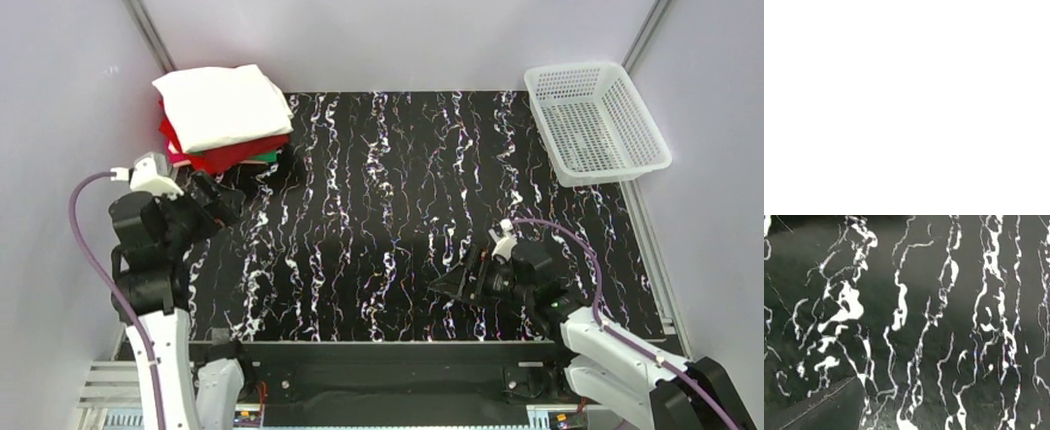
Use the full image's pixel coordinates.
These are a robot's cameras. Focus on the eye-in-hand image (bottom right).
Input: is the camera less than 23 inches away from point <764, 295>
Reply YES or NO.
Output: YES
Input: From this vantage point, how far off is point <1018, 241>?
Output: I'd say 492 millimeters.
